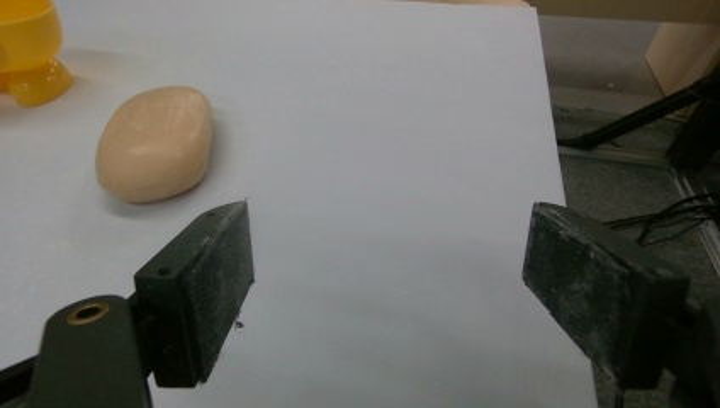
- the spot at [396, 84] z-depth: 253mm
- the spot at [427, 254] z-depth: 149mm
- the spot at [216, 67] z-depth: 296mm
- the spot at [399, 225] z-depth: 161mm
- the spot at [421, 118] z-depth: 221mm
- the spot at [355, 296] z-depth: 138mm
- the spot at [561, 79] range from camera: 1366mm
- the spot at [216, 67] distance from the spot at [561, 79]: 1422mm
